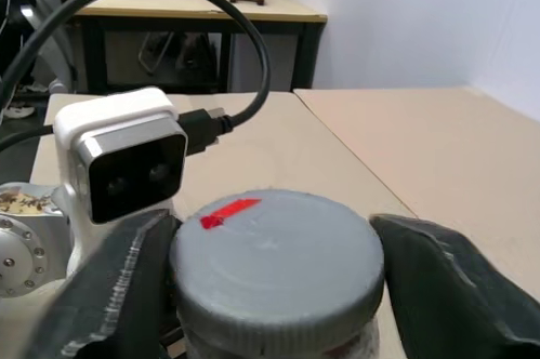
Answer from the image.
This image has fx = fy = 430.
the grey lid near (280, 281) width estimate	4.2 cm
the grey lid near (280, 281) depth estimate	8.4 cm
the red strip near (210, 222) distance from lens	10.0 cm
